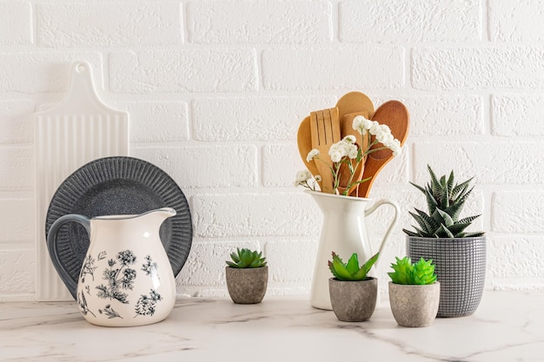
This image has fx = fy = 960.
Find the distance between the gray ceramic plate and the camera. Give it in m.
Answer: 1.45 metres
the depth at the dotted gray planter near column 454, row 270? Give it in m.
Answer: 1.31 metres
What is the depth value of the wooden spoon near column 346, row 128? Give it in m.
Answer: 1.42 metres
What's the depth to the white ceramic pitcher near column 122, row 269? Give it in m.
Answer: 1.27 metres
